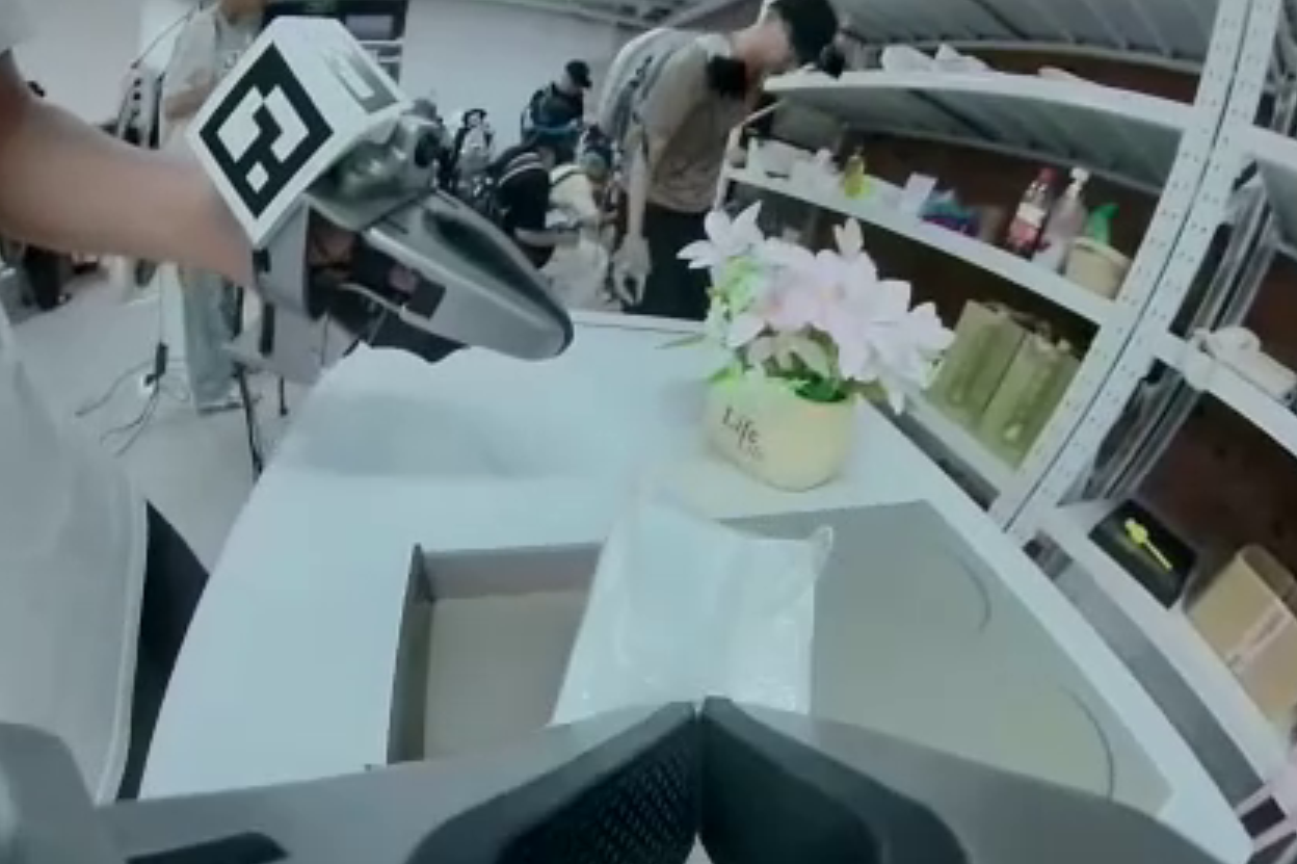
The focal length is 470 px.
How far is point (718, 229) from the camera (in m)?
0.316
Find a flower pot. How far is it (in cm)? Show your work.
Pixel: (781, 438)
Opposite edges: (707, 415), (845, 452)
Apparent size = √((845 - 707)² + (452 - 415)²) = 143 px
Actual size ≈ 11.9 cm
Depth = focal length · actual size / apparent size = 470 · 11.9 / 143 = 39.1 cm
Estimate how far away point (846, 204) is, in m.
1.356
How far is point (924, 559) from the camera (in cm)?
26.5
